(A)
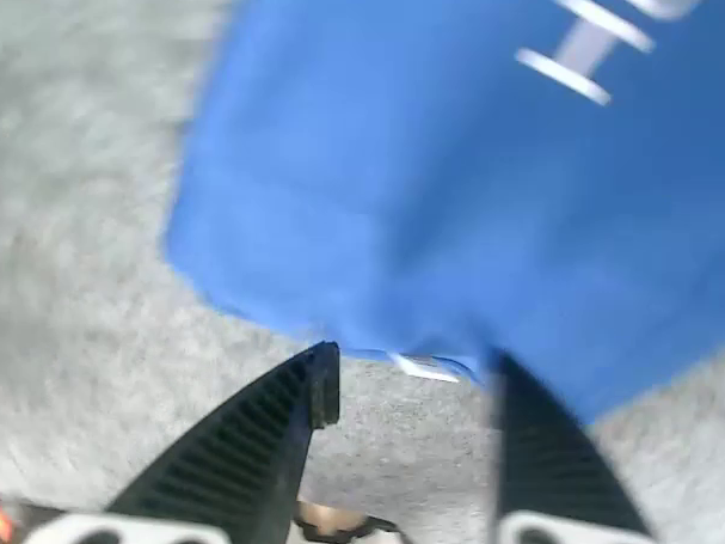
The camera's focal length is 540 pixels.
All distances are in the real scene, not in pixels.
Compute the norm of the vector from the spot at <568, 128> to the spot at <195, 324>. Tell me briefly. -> Looks like 14.2cm.
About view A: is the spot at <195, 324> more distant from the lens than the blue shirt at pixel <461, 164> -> Yes.
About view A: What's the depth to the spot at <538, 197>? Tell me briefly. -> The depth is 16.1cm.
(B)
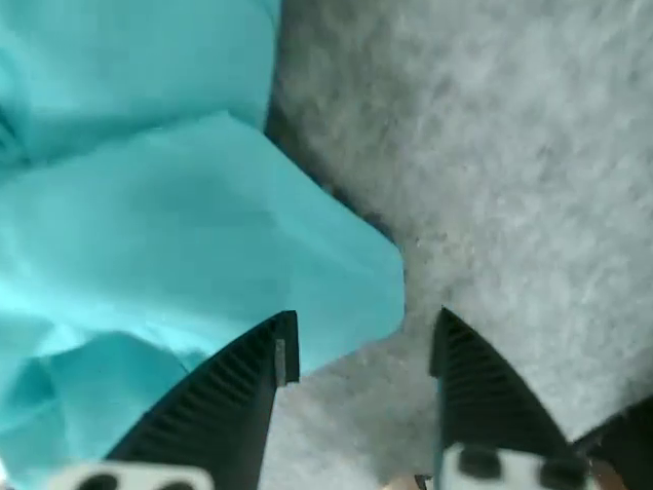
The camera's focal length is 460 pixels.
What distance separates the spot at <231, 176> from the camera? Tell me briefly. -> It's 13.0cm away.
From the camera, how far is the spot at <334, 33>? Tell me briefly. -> Around 12.9cm.
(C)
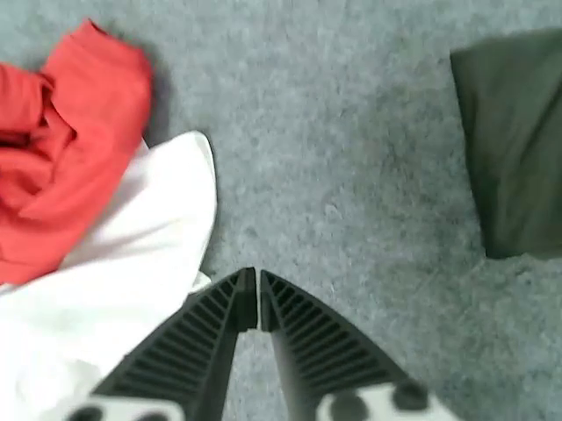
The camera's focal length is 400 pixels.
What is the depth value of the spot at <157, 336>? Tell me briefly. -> It's about 9.7cm away.
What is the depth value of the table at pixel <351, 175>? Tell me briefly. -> It's about 29.5cm away.
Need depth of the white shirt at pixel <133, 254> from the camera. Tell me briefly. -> Approximately 26.5cm.
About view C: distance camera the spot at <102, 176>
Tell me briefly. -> It's roughly 26.5cm from the lens.
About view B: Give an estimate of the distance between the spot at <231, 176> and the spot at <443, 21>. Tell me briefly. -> About 7.3cm.
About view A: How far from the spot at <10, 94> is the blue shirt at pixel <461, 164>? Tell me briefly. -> It comes to 13.0cm.
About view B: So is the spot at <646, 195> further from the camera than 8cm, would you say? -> Yes.
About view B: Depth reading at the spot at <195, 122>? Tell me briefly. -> The depth is 12.5cm.
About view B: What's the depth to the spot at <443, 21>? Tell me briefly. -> Its depth is about 12.9cm.
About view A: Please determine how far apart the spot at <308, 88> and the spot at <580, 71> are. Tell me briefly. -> Around 7.2cm, point to point.
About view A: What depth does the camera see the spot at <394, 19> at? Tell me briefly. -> Roughly 13.6cm from the viewpoint.
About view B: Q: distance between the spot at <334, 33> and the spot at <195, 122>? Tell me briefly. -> Around 4.5cm.
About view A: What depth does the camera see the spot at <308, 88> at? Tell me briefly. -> It's about 14.7cm away.
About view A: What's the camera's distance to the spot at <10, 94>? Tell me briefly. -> Somewhere near 15.5cm.
